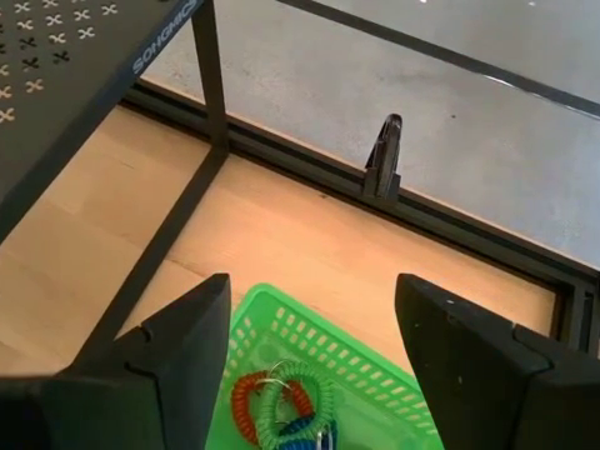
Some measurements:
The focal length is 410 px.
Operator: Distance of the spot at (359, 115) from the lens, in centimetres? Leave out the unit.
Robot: 142.9
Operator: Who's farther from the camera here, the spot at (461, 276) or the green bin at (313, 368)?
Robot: spot at (461, 276)
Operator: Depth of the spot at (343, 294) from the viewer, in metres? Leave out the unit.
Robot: 0.291
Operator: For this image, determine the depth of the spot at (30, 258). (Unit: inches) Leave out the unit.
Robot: 10.8
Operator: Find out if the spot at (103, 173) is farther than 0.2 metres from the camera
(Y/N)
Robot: Y
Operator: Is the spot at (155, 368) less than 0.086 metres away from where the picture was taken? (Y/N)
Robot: Y
